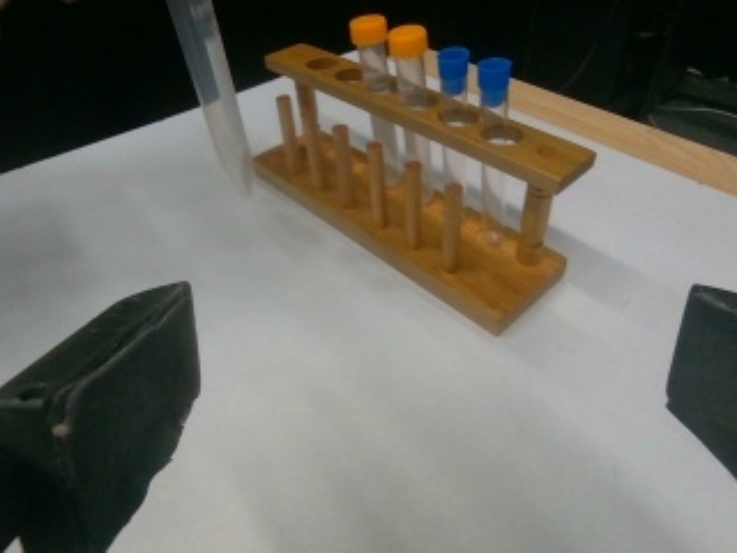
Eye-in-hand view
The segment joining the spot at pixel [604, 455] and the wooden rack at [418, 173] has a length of 6 in.
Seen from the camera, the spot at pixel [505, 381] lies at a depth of 10 in.
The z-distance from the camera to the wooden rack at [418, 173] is 11 in.
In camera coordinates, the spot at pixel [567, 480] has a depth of 8 in.
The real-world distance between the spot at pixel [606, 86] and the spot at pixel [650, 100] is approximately 6 in.
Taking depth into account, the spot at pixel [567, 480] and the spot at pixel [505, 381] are 2 in apart.
